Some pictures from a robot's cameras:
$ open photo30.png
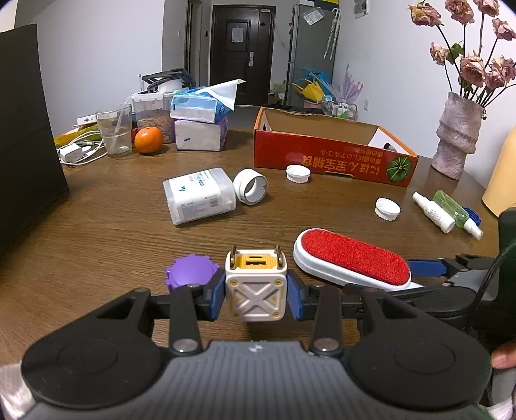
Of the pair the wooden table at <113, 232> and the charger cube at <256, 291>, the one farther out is the wooden table.
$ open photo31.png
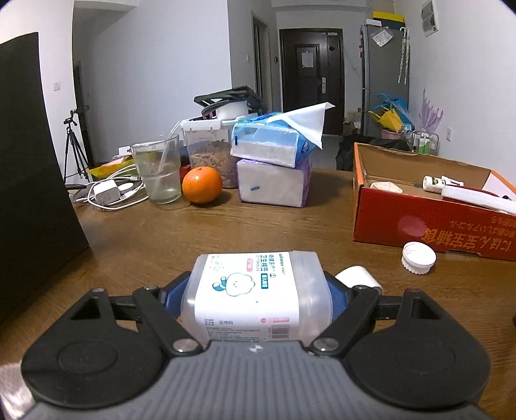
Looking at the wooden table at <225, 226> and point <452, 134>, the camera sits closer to the wooden table at <225, 226>.
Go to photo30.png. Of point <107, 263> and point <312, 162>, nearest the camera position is point <107, 263>.
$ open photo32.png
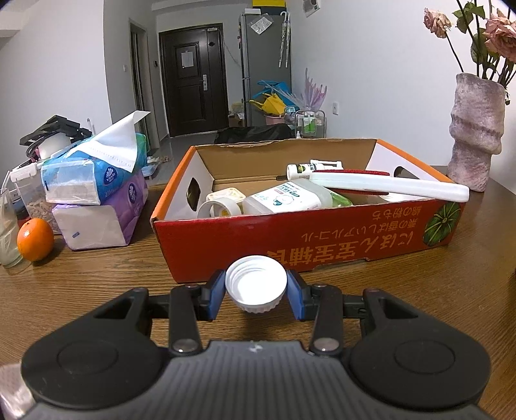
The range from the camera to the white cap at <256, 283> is 14 cm.
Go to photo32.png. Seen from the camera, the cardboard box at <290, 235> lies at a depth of 19 cm.
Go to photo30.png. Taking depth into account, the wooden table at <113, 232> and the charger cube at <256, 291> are 23 cm apart.
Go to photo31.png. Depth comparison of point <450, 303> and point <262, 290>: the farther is point <450, 303>.
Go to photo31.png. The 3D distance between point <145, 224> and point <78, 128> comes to 244 cm.
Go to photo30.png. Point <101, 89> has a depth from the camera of 221 cm.
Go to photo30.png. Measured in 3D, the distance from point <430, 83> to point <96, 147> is 144 cm.
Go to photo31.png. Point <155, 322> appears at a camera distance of 7 cm.
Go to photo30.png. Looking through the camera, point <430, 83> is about 85 cm away.
